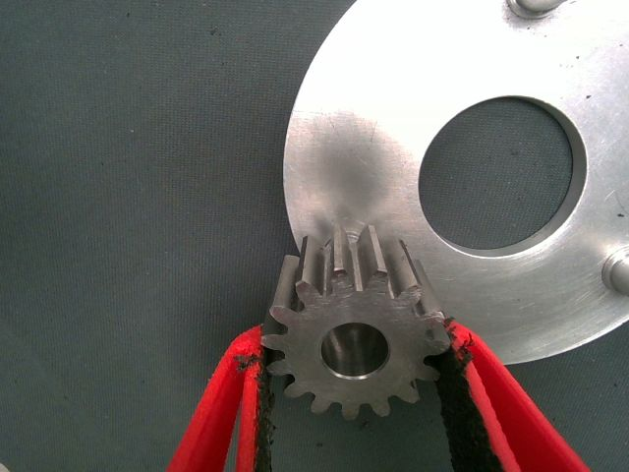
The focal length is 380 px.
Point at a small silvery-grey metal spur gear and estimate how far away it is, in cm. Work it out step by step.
Position in the image: (357, 331)
Edge pixels: (302, 245), (388, 404)
Apparent size = √((388 - 302)² + (404 - 245)²) = 181 px
Physical size ≈ 4.4 cm
Depth = focal length × physical size / apparent size = 380 × 4.4 / 181 = 9.2 cm
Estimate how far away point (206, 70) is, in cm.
12.0
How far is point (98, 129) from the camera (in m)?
0.129
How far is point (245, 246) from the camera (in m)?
0.139
